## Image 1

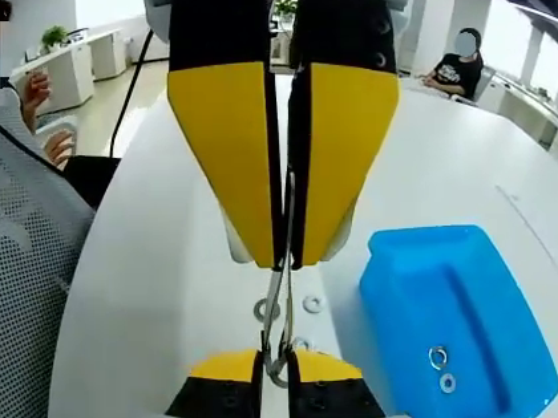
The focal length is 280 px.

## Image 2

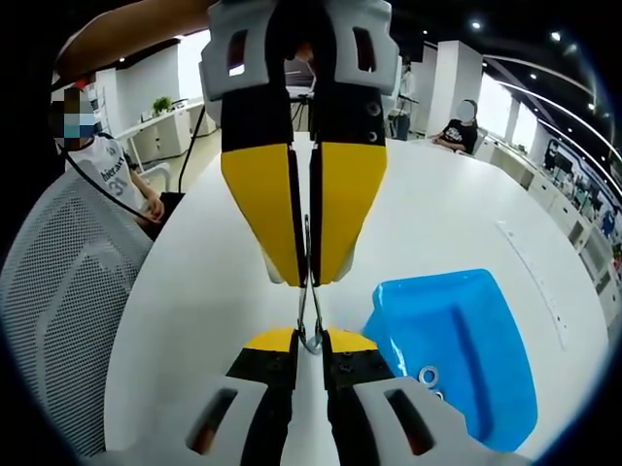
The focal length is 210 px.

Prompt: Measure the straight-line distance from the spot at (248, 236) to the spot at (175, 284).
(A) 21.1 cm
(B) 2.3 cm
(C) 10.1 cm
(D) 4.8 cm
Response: C

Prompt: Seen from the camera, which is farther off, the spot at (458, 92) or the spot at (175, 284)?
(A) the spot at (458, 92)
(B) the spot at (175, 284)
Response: A

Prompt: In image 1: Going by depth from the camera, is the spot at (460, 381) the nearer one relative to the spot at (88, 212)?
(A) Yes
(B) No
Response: A

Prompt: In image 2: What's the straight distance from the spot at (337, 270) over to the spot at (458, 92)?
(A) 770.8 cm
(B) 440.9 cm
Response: B

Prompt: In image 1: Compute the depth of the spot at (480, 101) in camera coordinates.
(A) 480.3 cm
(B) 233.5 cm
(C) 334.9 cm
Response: B

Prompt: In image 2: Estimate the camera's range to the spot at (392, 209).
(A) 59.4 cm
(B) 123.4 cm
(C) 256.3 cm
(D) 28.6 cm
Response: D

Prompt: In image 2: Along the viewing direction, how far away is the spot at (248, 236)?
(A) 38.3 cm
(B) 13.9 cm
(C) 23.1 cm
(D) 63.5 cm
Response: C

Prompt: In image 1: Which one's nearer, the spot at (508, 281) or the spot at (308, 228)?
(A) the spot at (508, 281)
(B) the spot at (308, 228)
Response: B

